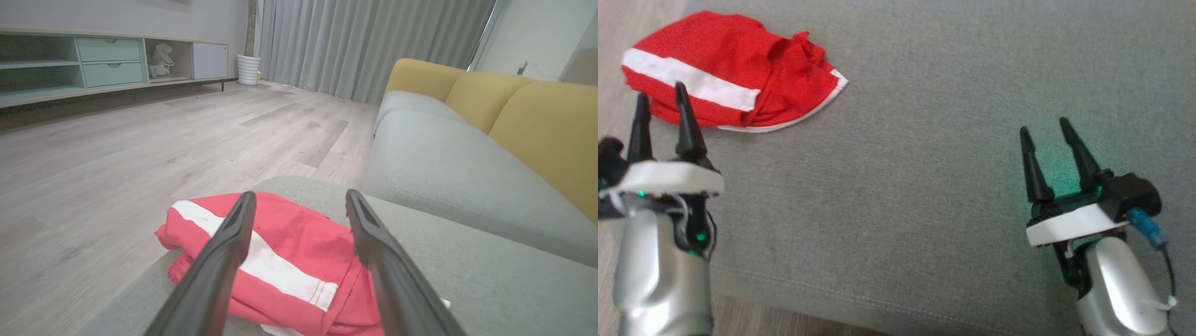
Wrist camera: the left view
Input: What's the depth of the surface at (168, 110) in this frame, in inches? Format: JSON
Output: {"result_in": 69.0}
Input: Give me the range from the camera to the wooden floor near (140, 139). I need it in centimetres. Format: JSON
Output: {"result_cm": 126.3}
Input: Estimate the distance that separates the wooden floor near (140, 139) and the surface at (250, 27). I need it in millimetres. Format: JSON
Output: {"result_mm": 2455}
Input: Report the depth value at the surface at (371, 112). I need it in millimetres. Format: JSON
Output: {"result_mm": 2885}
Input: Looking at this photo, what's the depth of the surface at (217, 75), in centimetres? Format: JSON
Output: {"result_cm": 238.2}
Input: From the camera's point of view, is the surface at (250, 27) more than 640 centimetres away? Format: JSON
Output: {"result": false}
